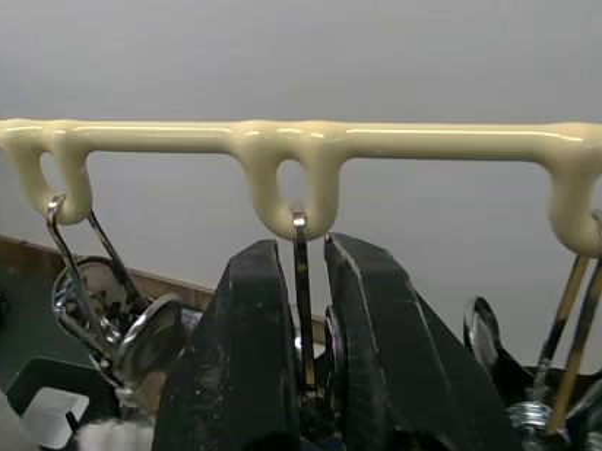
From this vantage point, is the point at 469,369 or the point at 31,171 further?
the point at 31,171

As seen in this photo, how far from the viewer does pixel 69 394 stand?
1.014 m

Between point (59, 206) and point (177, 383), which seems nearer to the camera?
point (177, 383)

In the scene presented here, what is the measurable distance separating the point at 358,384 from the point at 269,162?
5.3 cm

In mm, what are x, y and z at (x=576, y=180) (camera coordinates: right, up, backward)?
(51, 9, -110)

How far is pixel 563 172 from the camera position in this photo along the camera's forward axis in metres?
0.110

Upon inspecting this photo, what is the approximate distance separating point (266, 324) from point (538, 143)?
0.065m

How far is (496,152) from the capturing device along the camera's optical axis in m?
0.108

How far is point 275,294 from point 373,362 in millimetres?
16

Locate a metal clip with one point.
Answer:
(304,286)

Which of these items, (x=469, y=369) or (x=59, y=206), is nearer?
(x=469, y=369)

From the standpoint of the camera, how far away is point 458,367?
6.9 centimetres

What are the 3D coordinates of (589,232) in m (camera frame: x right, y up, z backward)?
(0.058, -0.001, -0.120)

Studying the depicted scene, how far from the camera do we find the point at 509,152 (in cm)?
10.8

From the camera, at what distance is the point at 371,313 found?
7.5cm

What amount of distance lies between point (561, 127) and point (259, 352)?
0.242 ft

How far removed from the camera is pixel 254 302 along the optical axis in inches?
2.99

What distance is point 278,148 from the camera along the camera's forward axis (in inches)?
4.42
